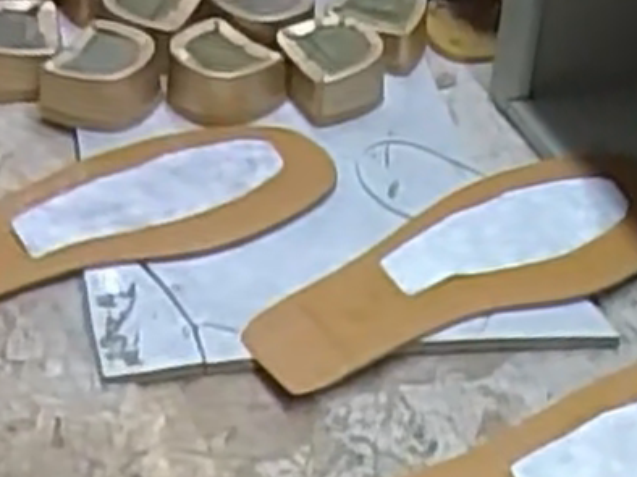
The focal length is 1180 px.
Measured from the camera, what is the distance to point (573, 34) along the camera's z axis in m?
0.57

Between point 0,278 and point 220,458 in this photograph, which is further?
point 0,278

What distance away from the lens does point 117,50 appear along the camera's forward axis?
56.6 cm

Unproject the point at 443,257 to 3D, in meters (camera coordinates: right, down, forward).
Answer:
(0.053, 0.008, 0.497)

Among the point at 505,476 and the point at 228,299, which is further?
the point at 228,299

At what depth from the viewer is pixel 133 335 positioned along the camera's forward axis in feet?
1.53

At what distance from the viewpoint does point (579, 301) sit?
486 mm

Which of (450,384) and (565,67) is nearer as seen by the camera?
(450,384)

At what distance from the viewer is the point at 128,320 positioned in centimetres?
47.3

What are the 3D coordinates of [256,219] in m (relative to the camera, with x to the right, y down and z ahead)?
(-0.027, -0.009, 0.522)

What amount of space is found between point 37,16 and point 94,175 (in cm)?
11.5

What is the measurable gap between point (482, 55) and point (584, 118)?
3.04 inches

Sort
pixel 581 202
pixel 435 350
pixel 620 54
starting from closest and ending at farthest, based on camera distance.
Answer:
pixel 435 350 → pixel 581 202 → pixel 620 54

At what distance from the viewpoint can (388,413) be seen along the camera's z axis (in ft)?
1.49

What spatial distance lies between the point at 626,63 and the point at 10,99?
0.31 m

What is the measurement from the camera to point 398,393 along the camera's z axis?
1.509 ft

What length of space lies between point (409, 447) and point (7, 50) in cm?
27.6

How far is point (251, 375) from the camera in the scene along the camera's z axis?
1.510 feet

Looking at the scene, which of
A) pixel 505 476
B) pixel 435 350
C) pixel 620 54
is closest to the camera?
pixel 505 476

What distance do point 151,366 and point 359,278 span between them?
3.60 inches

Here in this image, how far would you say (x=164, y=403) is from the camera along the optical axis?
452 mm

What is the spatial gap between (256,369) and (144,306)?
5.4 centimetres

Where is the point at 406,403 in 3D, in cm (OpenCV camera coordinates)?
(3.4, 6.3, 45.7)
